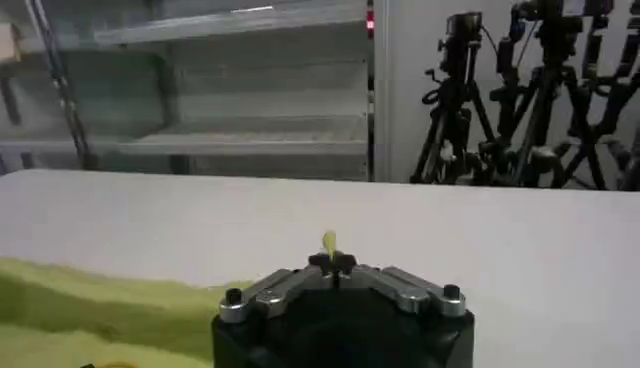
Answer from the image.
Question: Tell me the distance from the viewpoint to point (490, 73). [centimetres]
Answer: 126.0 centimetres

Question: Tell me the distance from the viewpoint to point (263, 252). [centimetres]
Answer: 35.3 centimetres

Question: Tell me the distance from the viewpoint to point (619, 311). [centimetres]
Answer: 24.7 centimetres

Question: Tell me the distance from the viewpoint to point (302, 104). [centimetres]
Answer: 135.8 centimetres

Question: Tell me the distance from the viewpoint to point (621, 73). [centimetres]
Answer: 102.4 centimetres

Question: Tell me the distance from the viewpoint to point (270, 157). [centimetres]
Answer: 146.2 centimetres

